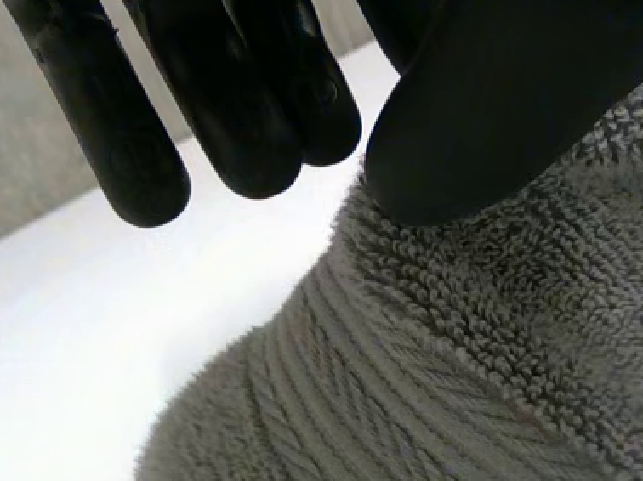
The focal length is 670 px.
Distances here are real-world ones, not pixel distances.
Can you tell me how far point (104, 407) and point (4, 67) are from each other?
35.6 centimetres

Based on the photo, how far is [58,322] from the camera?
1.405 ft

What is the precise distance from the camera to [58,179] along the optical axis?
60.9 cm

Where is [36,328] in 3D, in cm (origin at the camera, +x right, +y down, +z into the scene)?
(-18.3, 5.6, 43.4)

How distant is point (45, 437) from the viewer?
0.338 m

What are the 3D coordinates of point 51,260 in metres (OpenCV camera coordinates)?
(-0.207, 0.015, 0.518)

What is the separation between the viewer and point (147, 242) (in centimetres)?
47.4

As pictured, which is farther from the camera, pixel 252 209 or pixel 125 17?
pixel 125 17

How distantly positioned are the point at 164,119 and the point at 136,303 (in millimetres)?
261

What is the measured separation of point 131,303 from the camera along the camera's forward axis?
1.351ft

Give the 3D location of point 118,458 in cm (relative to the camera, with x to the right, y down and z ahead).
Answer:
(-9.2, 9.8, 30.8)

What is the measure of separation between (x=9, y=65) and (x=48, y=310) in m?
0.240

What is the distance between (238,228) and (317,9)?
0.294 m

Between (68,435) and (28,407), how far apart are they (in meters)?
0.048

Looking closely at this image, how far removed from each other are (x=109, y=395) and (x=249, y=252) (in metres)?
0.112

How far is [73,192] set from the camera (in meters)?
0.617

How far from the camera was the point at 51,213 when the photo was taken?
2.003 ft

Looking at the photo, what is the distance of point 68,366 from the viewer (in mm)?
383

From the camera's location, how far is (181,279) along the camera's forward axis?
0.410 metres
